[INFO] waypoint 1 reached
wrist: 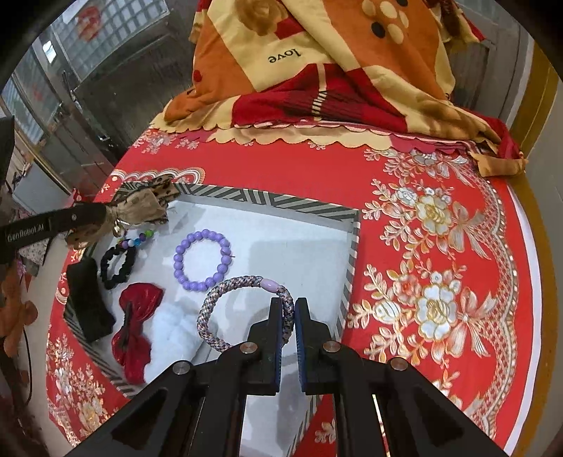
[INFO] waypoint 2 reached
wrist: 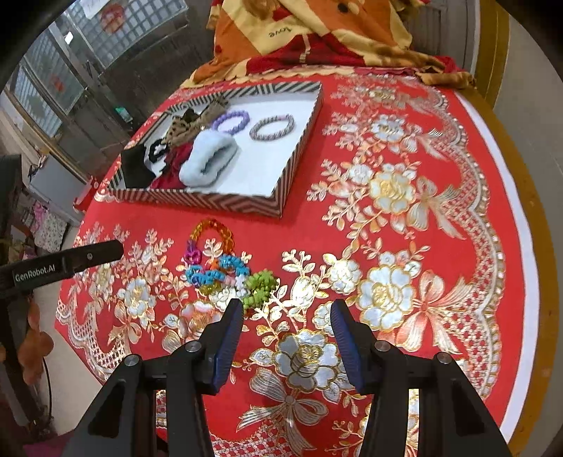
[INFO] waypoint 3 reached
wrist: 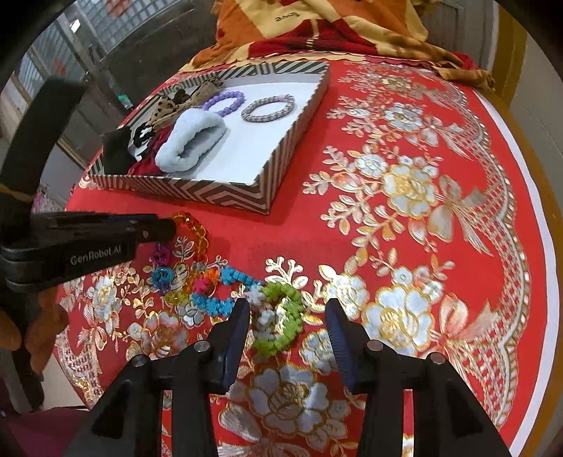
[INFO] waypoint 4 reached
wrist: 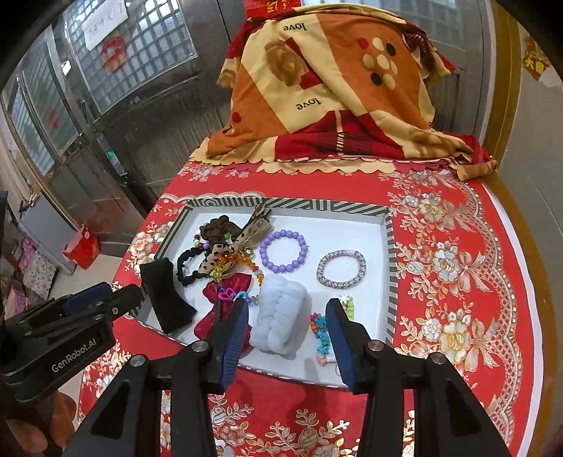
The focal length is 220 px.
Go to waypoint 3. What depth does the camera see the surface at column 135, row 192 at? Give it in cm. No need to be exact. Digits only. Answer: 22
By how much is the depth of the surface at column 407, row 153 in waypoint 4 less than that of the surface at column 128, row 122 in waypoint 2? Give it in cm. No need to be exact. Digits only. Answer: 52
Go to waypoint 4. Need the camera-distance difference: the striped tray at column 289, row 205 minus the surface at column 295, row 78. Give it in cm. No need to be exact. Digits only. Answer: -8
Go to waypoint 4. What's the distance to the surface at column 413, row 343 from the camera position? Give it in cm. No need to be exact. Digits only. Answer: 20
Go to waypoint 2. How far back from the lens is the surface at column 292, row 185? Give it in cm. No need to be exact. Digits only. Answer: 22
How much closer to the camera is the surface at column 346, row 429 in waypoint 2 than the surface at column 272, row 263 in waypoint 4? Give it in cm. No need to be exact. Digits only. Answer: 16
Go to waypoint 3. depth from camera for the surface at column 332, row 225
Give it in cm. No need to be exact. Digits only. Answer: 15
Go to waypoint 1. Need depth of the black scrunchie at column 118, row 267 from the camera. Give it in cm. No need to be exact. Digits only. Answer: 23
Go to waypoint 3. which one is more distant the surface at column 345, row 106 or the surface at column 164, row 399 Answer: surface at column 345, row 106
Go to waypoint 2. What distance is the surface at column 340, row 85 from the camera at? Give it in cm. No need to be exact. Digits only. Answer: 30
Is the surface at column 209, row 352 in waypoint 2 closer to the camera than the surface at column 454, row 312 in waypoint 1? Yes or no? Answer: yes
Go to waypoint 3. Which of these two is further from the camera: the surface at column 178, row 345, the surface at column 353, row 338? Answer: surface at column 178, row 345
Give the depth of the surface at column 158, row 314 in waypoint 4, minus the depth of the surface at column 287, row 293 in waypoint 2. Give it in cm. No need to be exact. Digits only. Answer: 6
